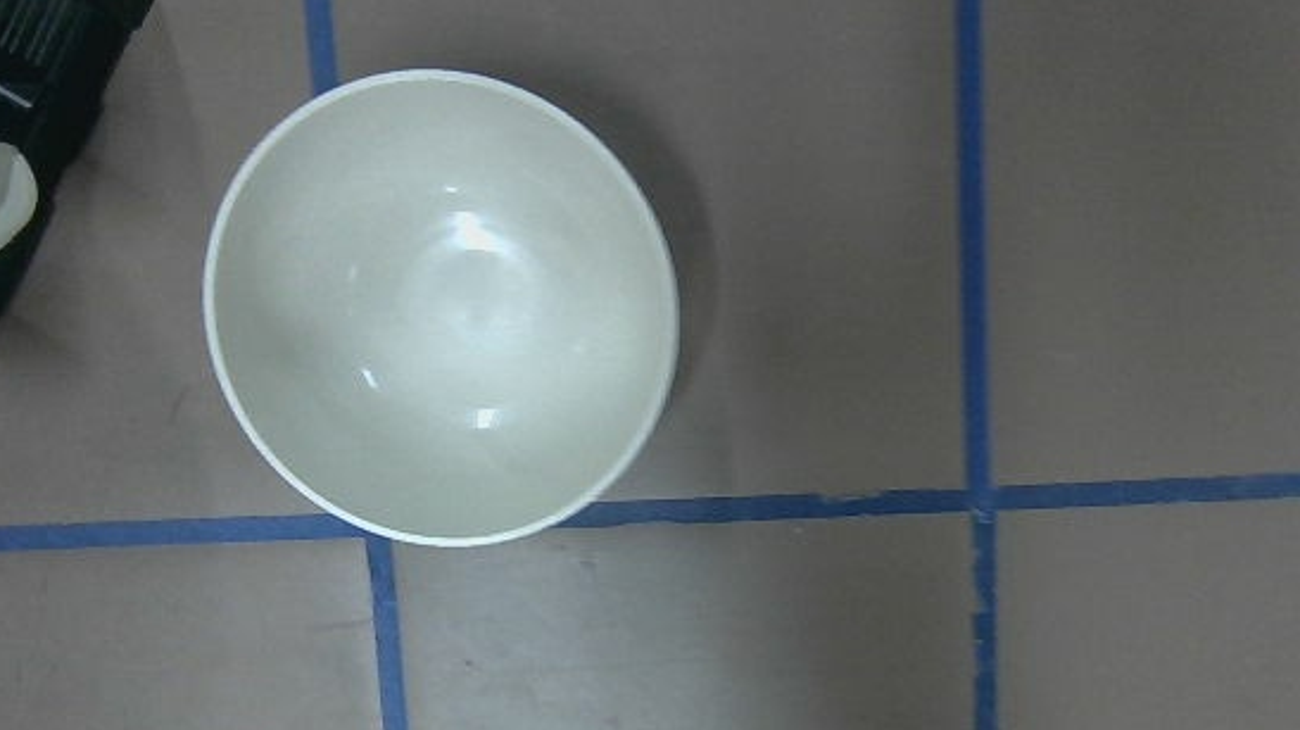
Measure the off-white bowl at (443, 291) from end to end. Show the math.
Real span ~ 15.1 cm
Endpoints: (440, 72), (440, 543)
Span in the image = 543 - 72 = 471 px
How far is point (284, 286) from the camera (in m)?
0.38
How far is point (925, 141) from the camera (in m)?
0.41
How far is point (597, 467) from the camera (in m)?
0.38
